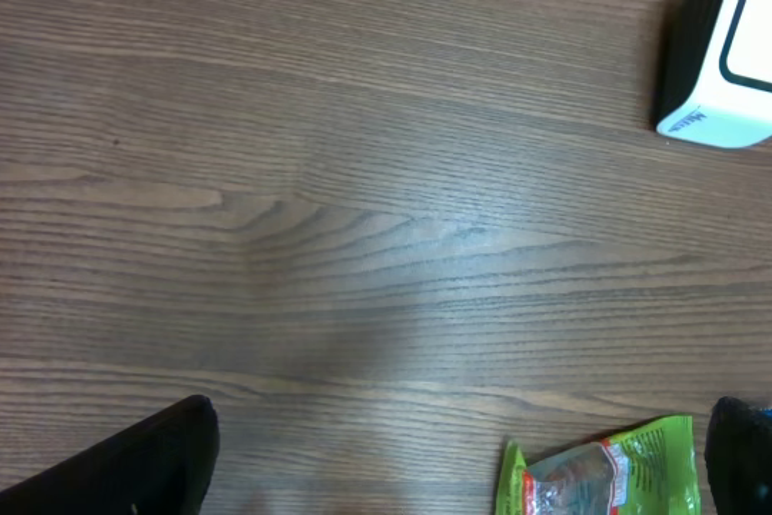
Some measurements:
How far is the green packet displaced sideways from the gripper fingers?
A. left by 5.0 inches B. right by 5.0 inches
B.
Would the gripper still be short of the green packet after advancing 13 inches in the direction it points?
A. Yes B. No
B.
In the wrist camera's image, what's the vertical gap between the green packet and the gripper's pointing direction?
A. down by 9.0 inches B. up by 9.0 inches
A.
